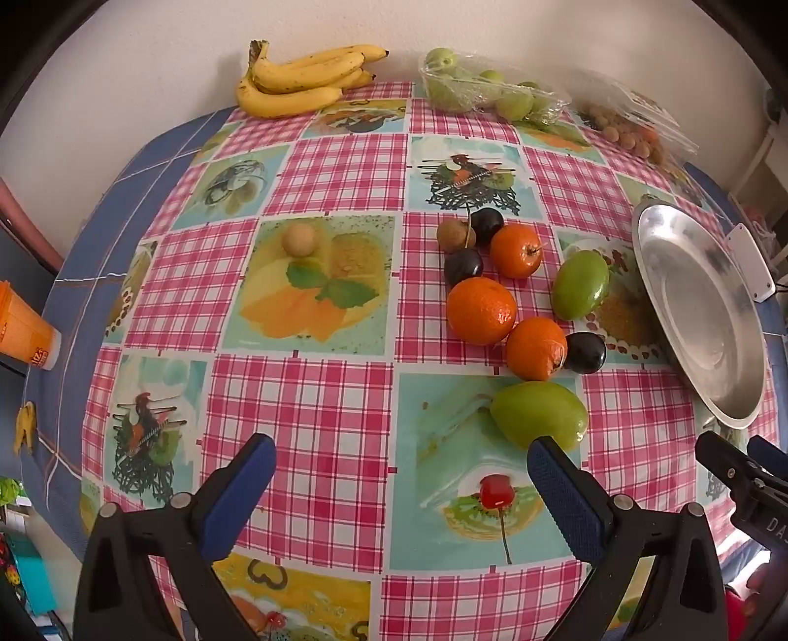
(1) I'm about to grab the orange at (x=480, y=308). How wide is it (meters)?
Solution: roughly 0.040m
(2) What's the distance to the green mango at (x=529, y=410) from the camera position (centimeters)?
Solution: roughly 13.9cm
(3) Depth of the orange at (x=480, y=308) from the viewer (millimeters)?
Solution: roughly 155mm
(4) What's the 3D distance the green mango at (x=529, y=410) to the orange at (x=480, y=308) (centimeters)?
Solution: roughly 5.9cm
